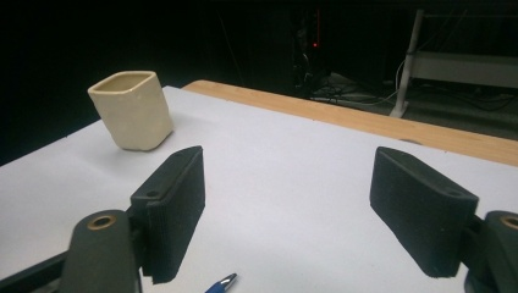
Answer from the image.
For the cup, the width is 10.0 centimeters.
